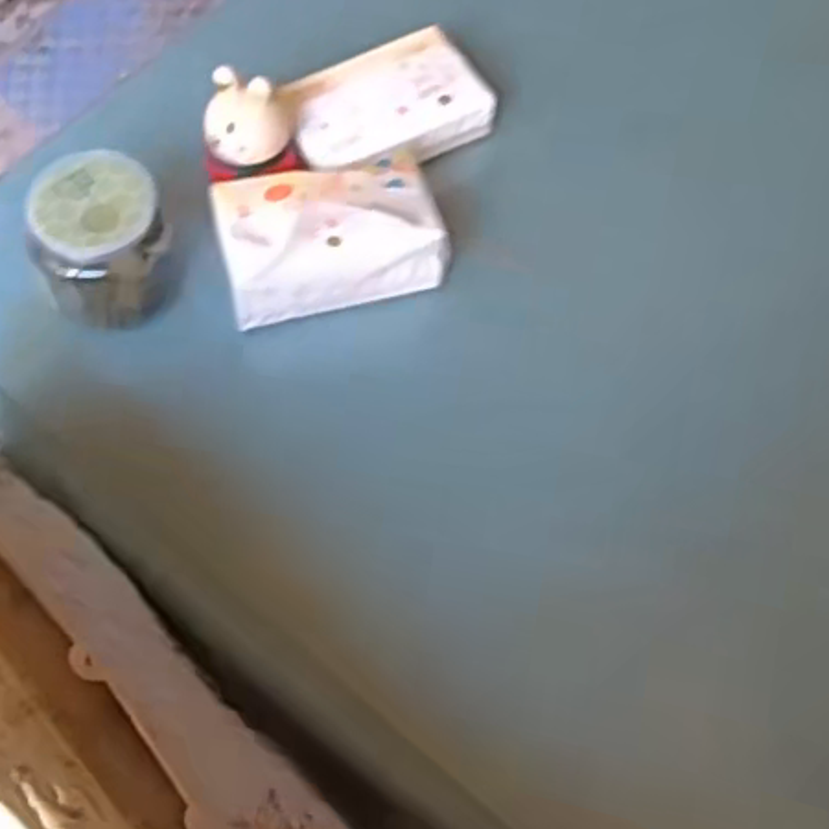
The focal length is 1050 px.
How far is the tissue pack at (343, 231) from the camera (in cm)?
77.9
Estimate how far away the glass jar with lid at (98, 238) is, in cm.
76.8
